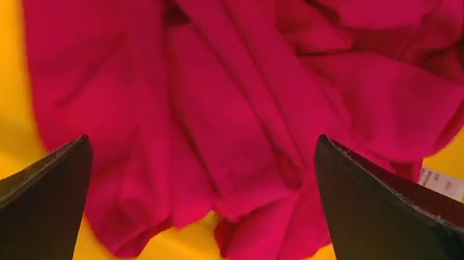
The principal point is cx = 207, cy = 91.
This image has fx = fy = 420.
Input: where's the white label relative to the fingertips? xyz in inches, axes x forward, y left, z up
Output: (3.3, -5.3, -1.2)
